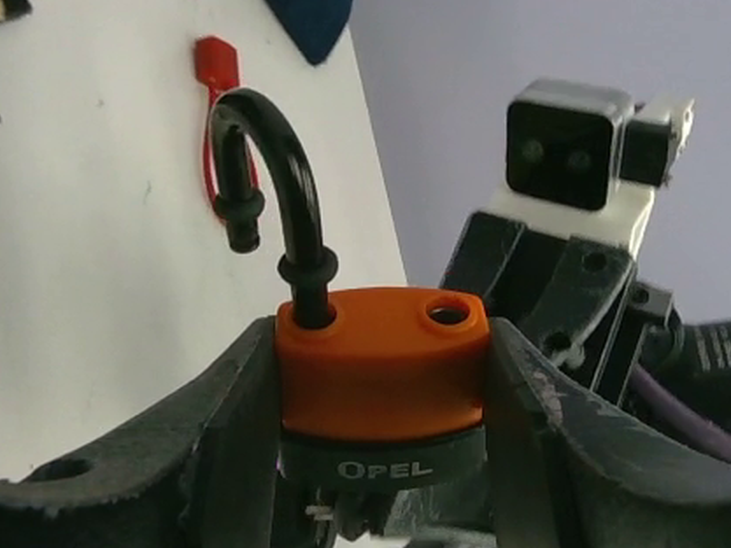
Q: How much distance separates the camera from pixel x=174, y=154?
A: 44.9 centimeters
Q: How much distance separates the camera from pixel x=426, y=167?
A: 79.8 centimeters
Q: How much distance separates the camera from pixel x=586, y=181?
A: 24.6 centimeters
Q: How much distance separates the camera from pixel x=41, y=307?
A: 33.7 centimeters
